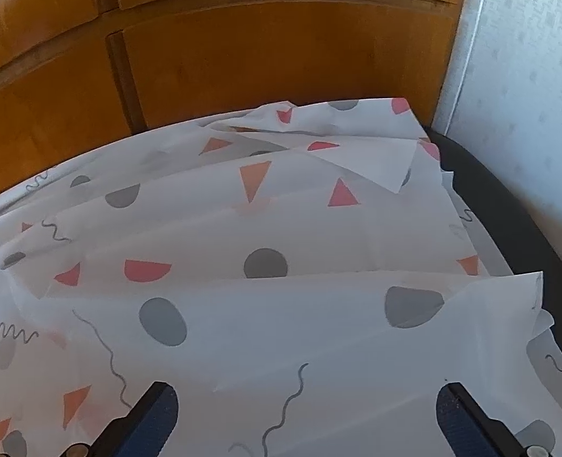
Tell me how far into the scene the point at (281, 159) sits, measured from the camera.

255 mm.

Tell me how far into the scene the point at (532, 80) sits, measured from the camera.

245 mm.

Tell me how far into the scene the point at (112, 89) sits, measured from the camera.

279 mm.

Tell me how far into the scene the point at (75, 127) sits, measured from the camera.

289 mm.

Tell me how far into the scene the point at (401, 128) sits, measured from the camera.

261 mm.

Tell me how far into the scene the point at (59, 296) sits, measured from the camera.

188 mm.

